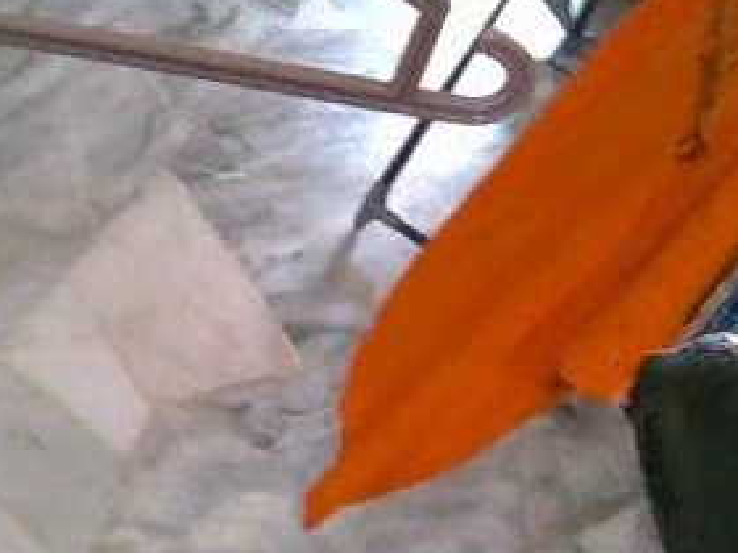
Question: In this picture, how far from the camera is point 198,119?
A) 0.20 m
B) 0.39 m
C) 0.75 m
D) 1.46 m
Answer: D

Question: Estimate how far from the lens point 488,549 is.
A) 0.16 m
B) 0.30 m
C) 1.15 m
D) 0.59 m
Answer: C

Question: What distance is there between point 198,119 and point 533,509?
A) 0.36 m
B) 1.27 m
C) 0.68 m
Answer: C

